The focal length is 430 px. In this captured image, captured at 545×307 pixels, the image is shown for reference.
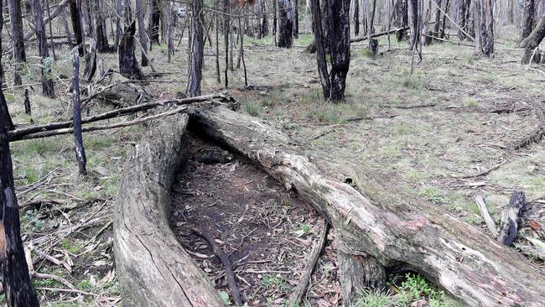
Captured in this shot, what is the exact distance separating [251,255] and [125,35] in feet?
26.1

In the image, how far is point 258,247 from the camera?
384 centimetres

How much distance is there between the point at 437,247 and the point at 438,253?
0.04 m

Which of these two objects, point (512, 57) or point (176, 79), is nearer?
point (176, 79)

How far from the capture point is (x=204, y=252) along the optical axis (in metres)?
3.70

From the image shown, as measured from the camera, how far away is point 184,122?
18.6ft

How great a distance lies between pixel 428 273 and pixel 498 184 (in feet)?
7.49

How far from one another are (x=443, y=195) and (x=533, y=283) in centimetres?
197

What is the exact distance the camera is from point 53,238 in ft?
12.7

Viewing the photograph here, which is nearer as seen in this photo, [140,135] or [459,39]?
[140,135]

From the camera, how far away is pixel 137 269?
112 inches

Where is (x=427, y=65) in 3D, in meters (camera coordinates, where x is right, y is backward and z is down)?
(4.40, -12.16, -2.49)

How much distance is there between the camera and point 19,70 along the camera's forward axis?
723 cm

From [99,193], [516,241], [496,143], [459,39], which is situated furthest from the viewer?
[459,39]

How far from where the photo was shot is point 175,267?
283 cm

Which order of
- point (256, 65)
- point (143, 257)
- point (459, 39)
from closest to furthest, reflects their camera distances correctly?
point (143, 257)
point (256, 65)
point (459, 39)

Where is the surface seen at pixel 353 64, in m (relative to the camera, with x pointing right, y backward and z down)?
(2.34, -12.37, -2.58)

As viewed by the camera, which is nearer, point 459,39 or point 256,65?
point 256,65

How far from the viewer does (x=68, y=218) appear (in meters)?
4.18

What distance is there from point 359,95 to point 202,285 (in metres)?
7.11

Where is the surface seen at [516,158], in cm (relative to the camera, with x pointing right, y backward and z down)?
(314, -552, 7)

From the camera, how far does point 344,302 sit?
3.12 metres

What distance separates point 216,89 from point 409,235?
7141mm
